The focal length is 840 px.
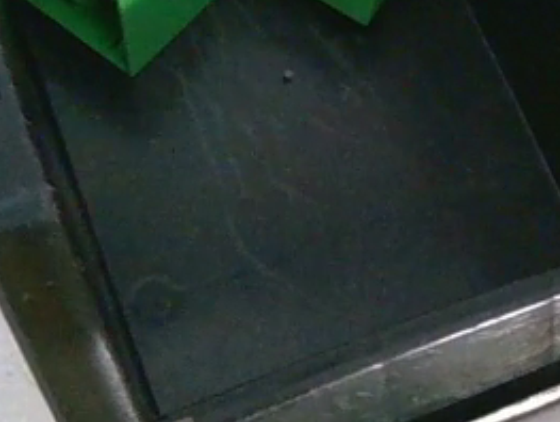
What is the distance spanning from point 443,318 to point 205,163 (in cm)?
7.4

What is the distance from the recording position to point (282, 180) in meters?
0.182

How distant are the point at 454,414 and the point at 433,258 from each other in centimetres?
5.1

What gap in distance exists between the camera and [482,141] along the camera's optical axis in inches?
7.42

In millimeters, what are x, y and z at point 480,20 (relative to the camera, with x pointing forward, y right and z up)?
(199, 47, 45)

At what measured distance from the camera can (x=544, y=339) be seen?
131mm

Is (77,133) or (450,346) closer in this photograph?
(450,346)

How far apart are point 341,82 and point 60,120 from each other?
5.9 centimetres

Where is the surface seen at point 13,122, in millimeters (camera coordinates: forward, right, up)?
(97, -28, 9)

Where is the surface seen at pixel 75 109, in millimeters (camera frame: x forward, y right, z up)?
(185, -41, 20)

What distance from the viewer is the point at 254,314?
0.170 metres

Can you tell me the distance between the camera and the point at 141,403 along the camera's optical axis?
0.111 metres

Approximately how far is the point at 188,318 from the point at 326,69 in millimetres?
65

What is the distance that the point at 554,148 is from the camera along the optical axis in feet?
0.594

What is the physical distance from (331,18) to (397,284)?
0.065 metres

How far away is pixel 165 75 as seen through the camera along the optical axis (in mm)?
189

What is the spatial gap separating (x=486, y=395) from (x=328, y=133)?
75 mm

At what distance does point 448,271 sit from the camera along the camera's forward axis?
17.6 cm

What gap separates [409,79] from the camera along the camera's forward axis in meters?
0.194
